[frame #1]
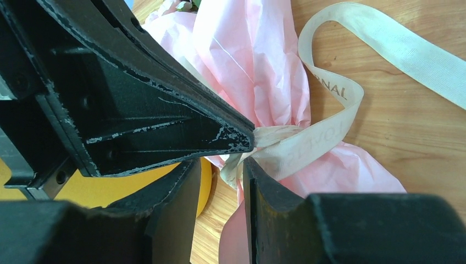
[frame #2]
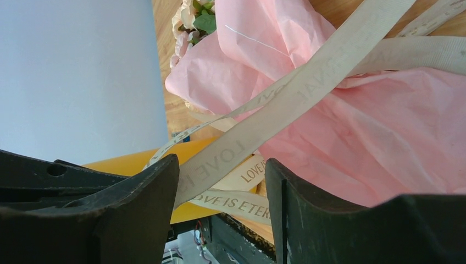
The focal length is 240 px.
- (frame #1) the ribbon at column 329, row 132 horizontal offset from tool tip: Right by 74 mm.
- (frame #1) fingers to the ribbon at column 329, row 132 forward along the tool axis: 21 mm.
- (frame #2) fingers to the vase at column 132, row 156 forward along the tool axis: 88 mm.
